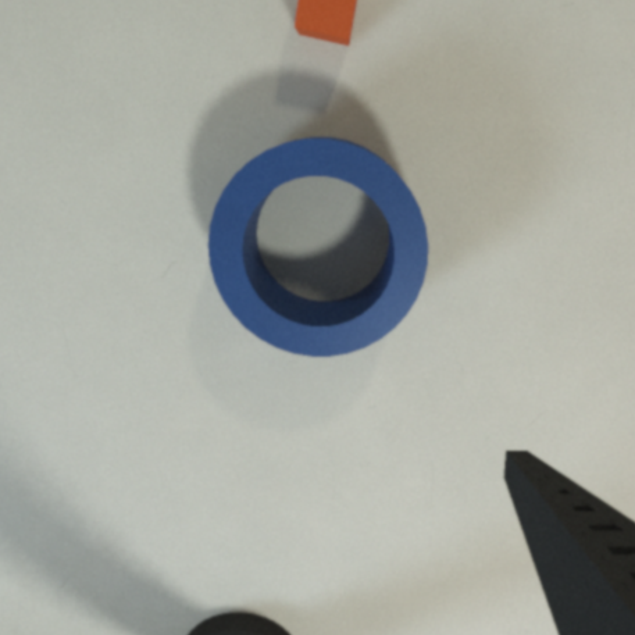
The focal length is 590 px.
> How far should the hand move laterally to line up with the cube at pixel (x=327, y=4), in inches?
0.6 inches right.
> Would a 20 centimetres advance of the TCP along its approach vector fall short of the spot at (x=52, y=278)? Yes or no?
Yes.
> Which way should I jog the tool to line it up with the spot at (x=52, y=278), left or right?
Left.
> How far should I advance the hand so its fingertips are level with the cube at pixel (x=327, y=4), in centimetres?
Approx. 21.0 centimetres.
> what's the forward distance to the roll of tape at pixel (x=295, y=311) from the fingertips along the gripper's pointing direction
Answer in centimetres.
Approx. 21.1 centimetres.
